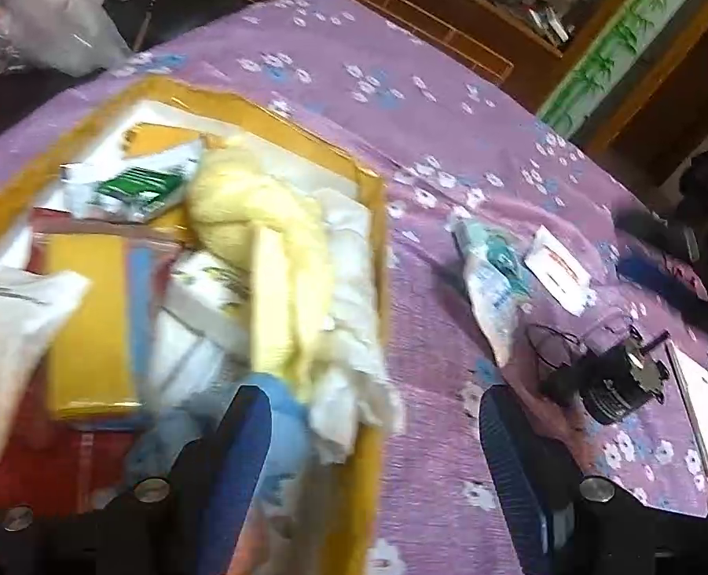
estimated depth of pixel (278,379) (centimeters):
17.7
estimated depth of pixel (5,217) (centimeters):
17.8
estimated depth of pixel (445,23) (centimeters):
111.1
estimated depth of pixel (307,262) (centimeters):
19.5
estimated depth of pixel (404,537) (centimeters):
21.2
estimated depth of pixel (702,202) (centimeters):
254.4
